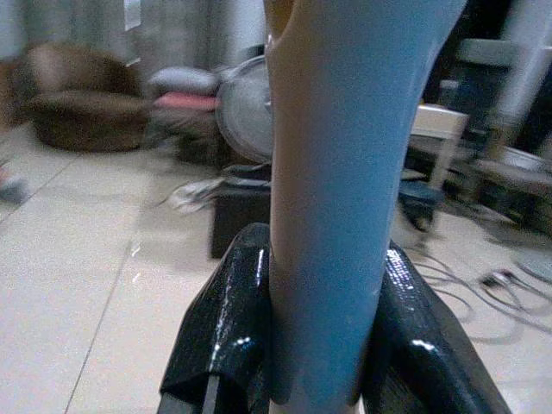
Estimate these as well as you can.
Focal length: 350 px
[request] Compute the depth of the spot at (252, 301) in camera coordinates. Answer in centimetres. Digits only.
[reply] 5.9
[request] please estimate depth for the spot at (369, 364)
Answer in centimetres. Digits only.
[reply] 6.7
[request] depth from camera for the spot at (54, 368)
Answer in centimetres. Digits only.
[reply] 82.5
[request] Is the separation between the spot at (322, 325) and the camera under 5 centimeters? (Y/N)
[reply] N
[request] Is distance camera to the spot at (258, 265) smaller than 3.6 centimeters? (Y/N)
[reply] N
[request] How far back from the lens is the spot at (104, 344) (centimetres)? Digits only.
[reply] 89.8
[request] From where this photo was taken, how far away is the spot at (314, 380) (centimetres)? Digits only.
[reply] 6.4
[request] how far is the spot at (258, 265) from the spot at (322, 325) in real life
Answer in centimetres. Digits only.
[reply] 1.6
